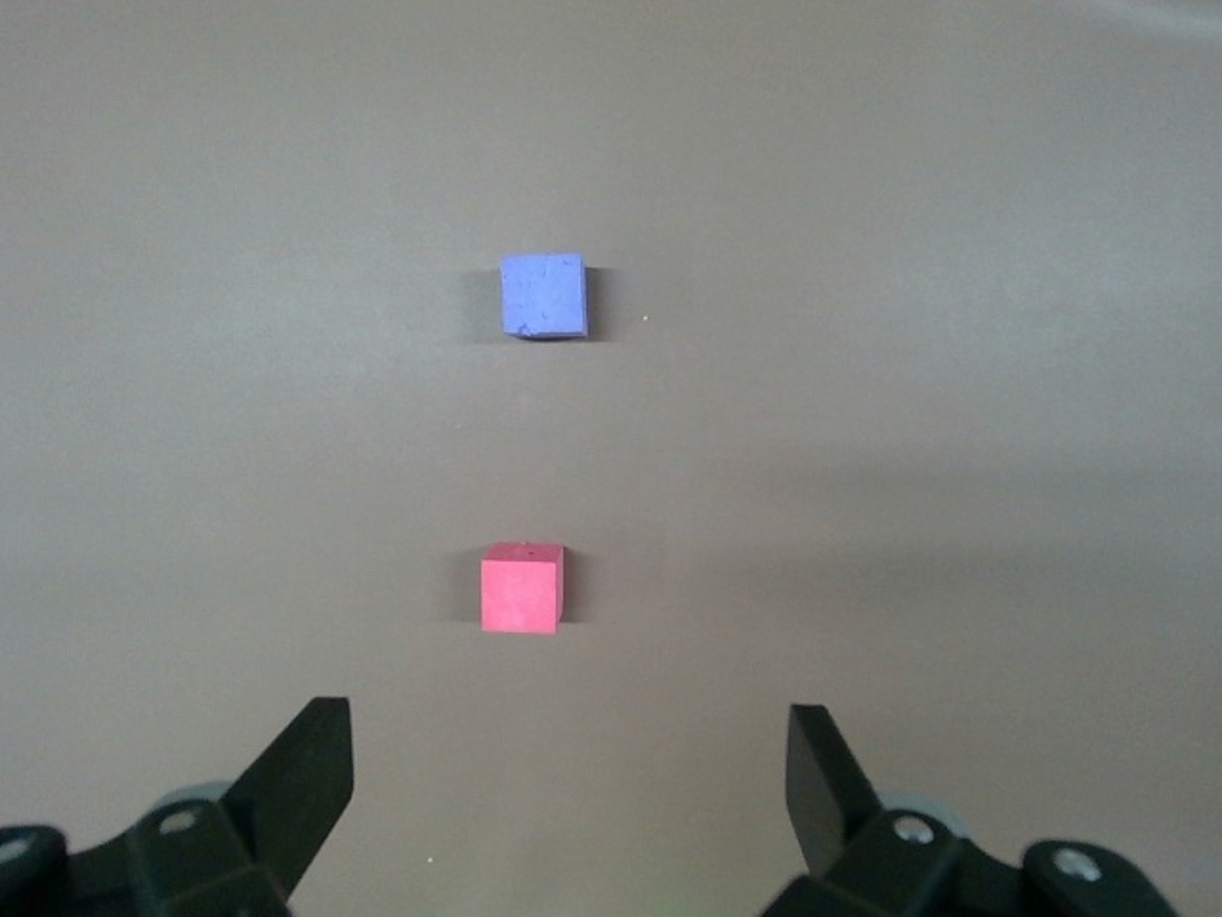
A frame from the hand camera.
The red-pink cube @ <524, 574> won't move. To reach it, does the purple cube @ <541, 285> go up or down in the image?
down

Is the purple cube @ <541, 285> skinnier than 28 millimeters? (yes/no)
no

